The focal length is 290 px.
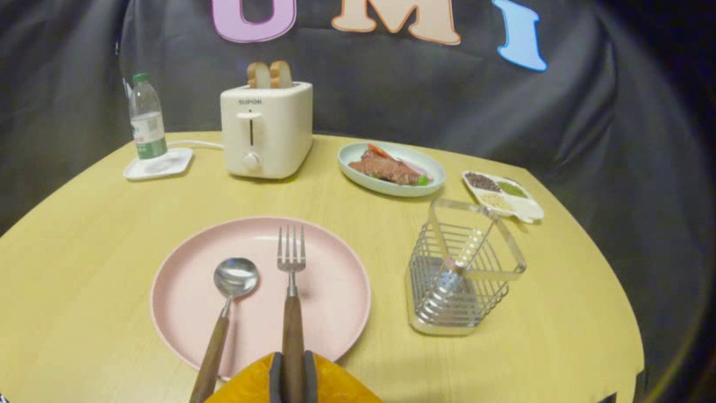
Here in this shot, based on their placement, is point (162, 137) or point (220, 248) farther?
point (162, 137)

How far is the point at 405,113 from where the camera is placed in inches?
31.13

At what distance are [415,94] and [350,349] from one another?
0.751m

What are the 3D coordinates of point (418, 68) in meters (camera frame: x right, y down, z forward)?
(0.187, -0.425, 0.714)

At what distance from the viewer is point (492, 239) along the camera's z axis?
279 millimetres

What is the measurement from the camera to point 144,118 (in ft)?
1.305

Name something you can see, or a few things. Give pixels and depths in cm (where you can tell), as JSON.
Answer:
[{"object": "pink plate", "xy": [195, 284], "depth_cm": 24.2}, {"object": "holder", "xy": [460, 277], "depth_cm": 21.1}, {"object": "small divided tray", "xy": [503, 195], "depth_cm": 51.5}, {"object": "fork", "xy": [291, 302]}, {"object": "bottle", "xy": [147, 117], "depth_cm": 40.1}, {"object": "toaster", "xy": [266, 129], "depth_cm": 41.1}]

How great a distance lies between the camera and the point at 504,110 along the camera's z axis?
2.419 ft

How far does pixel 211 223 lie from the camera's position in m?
0.352

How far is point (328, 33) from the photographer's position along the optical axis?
0.663m

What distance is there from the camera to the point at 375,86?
0.751 metres

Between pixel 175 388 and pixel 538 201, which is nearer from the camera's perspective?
pixel 175 388

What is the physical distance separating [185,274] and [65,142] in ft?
2.768

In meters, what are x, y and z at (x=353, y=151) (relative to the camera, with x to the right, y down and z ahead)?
(-0.007, -0.118, 0.583)

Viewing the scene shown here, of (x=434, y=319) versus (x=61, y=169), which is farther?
(x=61, y=169)

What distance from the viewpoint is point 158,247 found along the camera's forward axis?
0.294 m

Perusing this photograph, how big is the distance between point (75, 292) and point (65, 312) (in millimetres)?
34

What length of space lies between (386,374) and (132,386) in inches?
8.82
